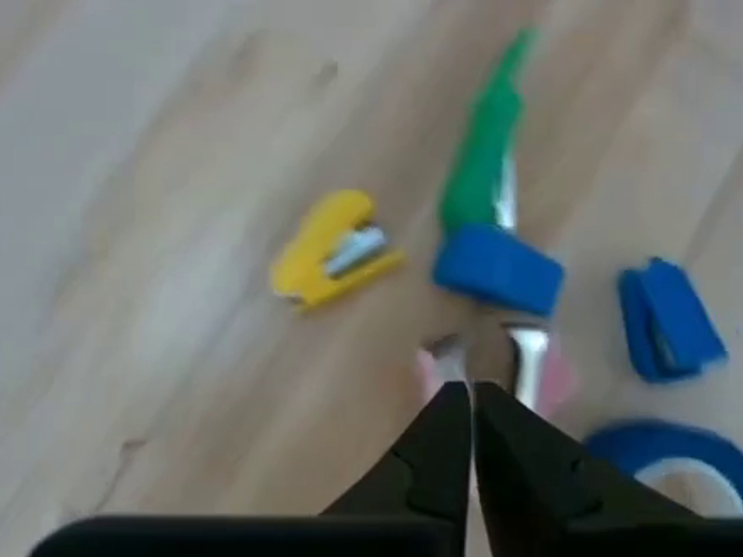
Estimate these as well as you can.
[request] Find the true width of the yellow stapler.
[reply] Approximately 35 mm.
